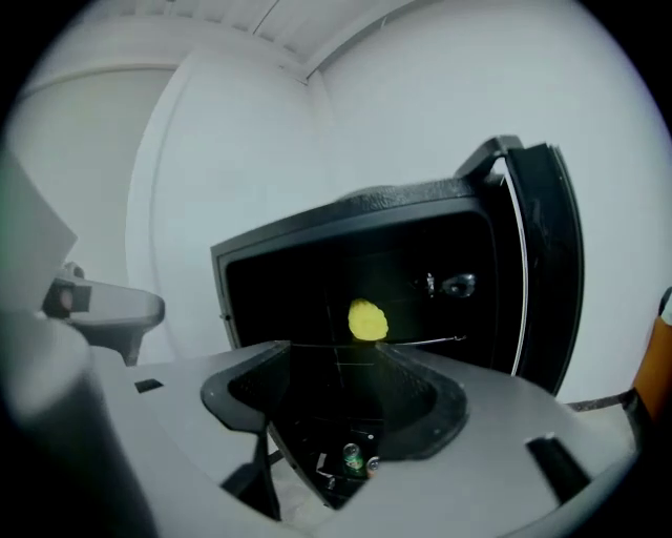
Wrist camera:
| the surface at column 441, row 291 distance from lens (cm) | 16 |
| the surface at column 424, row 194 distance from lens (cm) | 12 |
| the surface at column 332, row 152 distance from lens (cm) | 92 |
